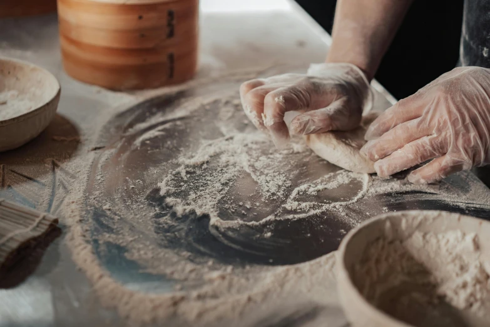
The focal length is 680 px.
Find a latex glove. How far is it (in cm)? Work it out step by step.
Position in the image: (308, 98)
Edges: (243, 108), (371, 92)
Apparent size = √((371 − 243)² + (108 − 92)²) = 129 px
Real size ≈ 15.5 cm
Distance from the camera = focal length × real size / apparent size = 680 × 15.5 / 129 = 81.7 cm
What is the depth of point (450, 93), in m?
0.75
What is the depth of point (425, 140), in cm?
75.3
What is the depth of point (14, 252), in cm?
64.2
